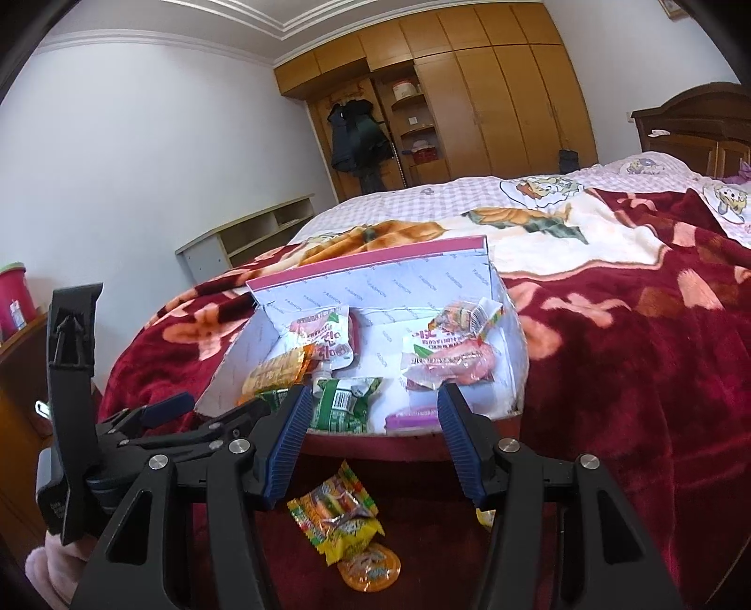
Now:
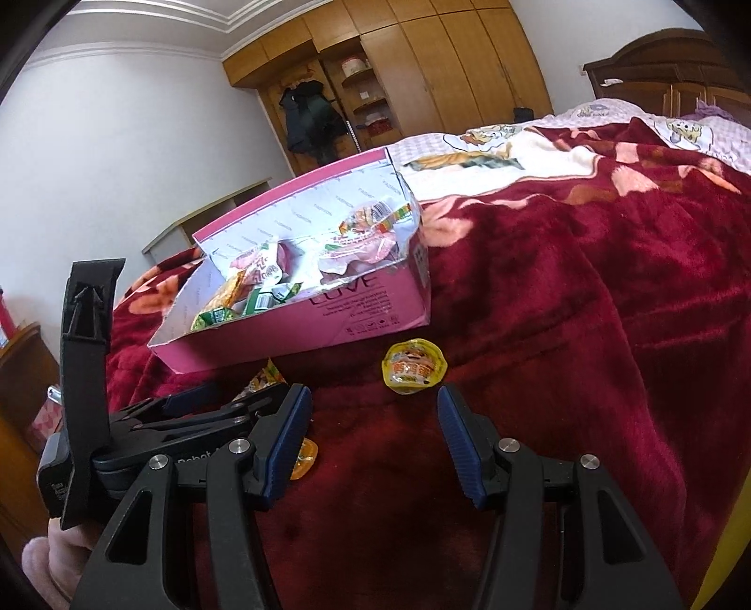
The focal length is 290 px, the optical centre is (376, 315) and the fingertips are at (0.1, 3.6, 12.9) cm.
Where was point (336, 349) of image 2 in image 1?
[421, 466]
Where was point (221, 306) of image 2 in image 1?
[286, 386]
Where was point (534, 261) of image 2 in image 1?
[616, 400]
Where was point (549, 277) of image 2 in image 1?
[627, 422]
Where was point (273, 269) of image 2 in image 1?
[344, 348]
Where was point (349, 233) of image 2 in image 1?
[437, 331]
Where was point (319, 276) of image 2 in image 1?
[402, 377]
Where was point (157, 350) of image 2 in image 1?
[202, 415]
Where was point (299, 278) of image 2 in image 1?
[373, 365]
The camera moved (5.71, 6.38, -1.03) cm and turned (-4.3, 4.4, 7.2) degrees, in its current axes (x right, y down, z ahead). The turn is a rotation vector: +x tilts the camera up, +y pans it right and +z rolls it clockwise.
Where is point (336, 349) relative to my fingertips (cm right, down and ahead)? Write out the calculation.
In image 1: (421, 466)
Lens distortion: too large to triangulate
Depth by eye: about 20.3 cm
Right of the camera = (x - centre x) * depth / focal length = (336 - 376) * 20.3 / 290 = -2.8 cm
Down from the camera = (y - centre y) * depth / focal length = (349 - 315) * 20.3 / 290 = 2.4 cm
From the fingertips = (right, down, depth) - fingertips = (-2.8, 2.4, 20.3) - (0.1, 3.6, 12.9) = (-2.9, -1.2, 7.4) cm
Between the fingers? no
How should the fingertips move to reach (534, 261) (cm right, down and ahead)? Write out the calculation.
In image 1: (616, 400)
Lens distortion: too large to triangulate
Depth by eye: about 17.0 cm
Right of the camera: about 10.5 cm
Down from the camera: about -3.6 cm
From the fingertips = (right, down, depth) - fingertips = (10.5, -3.6, 17.0) - (0.1, 3.6, 12.9) = (10.4, -7.2, 4.1) cm
Between the fingers? no
